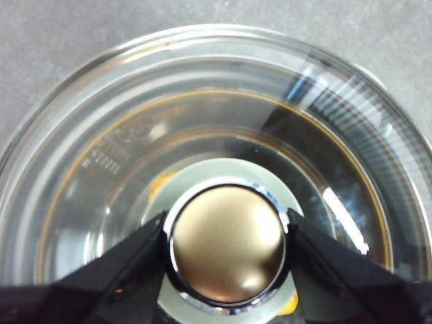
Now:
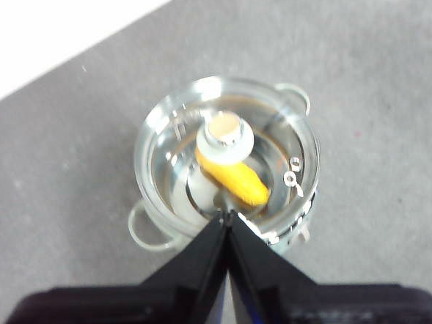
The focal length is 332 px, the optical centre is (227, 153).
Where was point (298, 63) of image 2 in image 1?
out of view
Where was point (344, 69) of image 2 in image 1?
[412, 8]
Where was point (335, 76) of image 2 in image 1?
[397, 22]
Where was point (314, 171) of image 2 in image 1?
hidden
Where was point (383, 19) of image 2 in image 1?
out of view
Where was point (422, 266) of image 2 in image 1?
out of view
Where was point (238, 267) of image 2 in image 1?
on the gripper
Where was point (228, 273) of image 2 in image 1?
on the gripper
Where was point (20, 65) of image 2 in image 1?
out of view
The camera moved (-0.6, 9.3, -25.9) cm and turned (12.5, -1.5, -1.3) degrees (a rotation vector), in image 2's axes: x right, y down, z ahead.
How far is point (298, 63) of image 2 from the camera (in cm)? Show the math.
In image 1: out of view, so can't triangulate
Depth ≈ 68.1 cm
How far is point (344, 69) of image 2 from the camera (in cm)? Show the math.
In image 1: (412, 8)
Lens distortion: small
Corrected for the turn = (412, 8) rotated by (-12.5, 1.5, 1.3) degrees = (413, 90)
Shift in x = 413 - 344 = 69 px
Pixels from centre = 413 - 227 = 186 px
Depth = (focal length × move right - pixels from centre × move ahead) / shift = (332 × (-0.6) - 186 × (-25.9)) / 69 = (-199.2 - (-4817.4)) / 69 = 4618.2 / 69 = 66.9 cm
